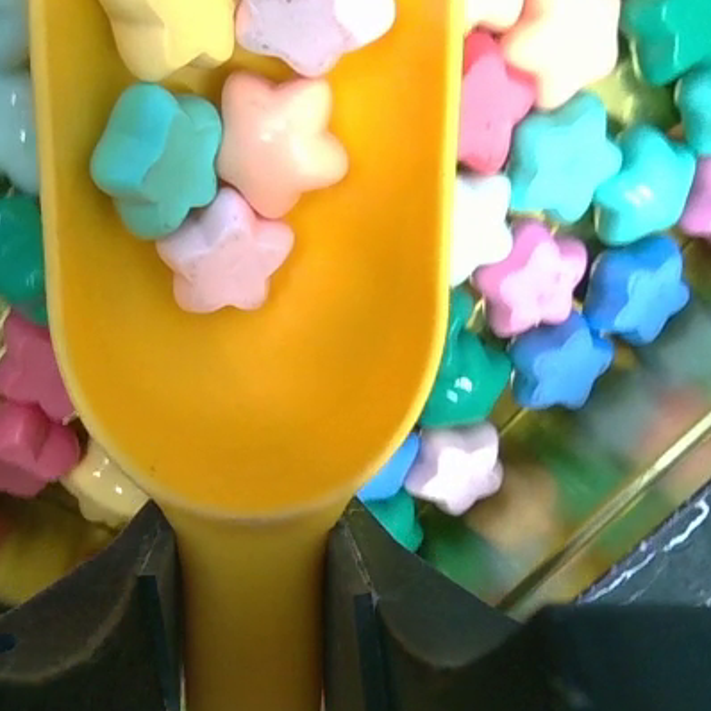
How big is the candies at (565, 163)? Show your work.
True span ≈ 2.2 cm
Opposite edges: (565, 106), (565, 224)
Span in pixels = 224 - 106 = 118 px
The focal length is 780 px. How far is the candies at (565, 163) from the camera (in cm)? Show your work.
Distance from the camera = focal length * true span / span in pixels = 780 * 2.2 / 118 = 14.5 cm
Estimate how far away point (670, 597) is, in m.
0.253
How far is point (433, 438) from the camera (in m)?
0.175
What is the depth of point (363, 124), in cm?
12.1
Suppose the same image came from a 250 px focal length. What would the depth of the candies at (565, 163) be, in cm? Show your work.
Distance from the camera = focal length * true span / span in pixels = 250 * 2.2 / 118 = 4.7 cm
